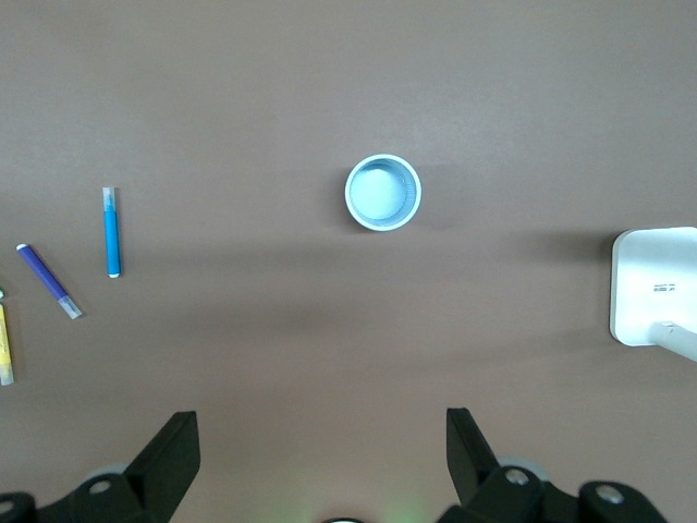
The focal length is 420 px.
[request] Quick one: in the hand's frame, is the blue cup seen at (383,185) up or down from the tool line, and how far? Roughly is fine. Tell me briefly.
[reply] You'd move 12 centimetres up.
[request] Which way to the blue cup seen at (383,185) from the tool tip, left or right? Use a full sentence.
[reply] The side of the gripper that the blue cup seen at (383,185) is on is the right.
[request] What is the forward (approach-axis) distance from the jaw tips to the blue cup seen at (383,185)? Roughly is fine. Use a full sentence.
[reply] Ignoring sideways offset, the blue cup seen at (383,185) is ahead of the fingertips along the gripper's pointing direction by 43 centimetres.
